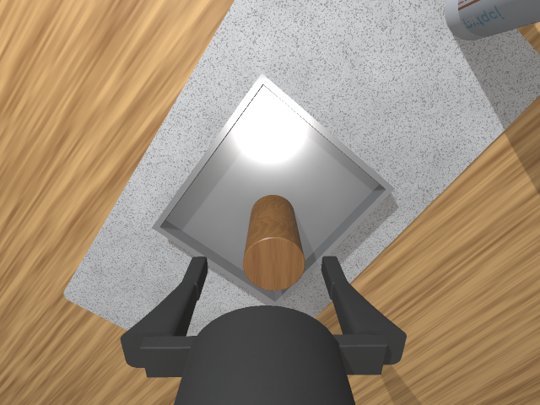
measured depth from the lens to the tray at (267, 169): 24 centimetres.
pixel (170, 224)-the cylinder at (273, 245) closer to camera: The cylinder at (273, 245).
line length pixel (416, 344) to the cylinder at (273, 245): 25 centimetres.
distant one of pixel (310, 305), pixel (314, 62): Pixel (310, 305).
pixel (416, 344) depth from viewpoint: 31 centimetres.
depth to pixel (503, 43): 21 centimetres.
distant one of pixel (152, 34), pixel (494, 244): Pixel (494, 244).
